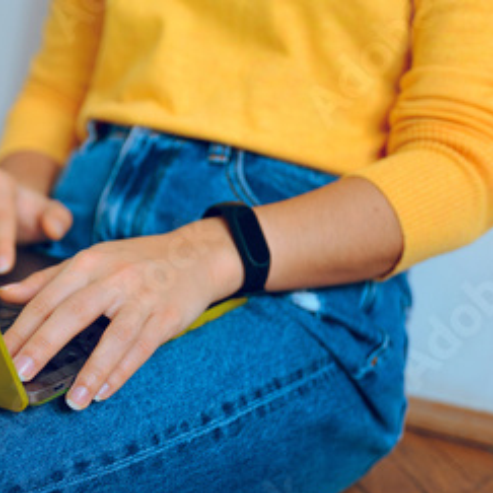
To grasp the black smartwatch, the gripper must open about 0.02m.
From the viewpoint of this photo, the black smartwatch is 0.71m away.
